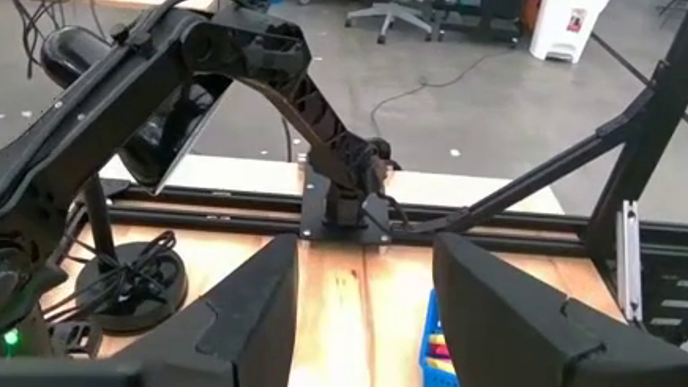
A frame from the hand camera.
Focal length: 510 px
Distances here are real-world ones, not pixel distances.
Question: How far are the point at column 68, row 111 and the point at column 433, row 38 from each other?
Answer: Approximately 149.1 inches.

Question: How far are the point at column 130, row 338 and the point at column 620, row 327 from each other?
Answer: Approximately 22.8 inches.

Question: How far are the point at column 11, row 106 and the point at column 207, row 150 from each other?
Answer: Approximately 42.3 inches.

Question: How much farther from the viewer is the point at column 433, row 38 than the point at column 68, row 111?
Answer: 138.6 inches, approximately.

Question: What's the depth of the point at column 130, row 338 in this frame?
Answer: It's roughly 22.0 inches from the lens.

Question: Which of the point at column 207, row 150 or the point at column 620, row 327 is the shorter distance from the camera?
Answer: The point at column 620, row 327.

Question: Is the point at column 450, row 242 set back farther from the camera than the point at column 11, row 106?
Answer: no

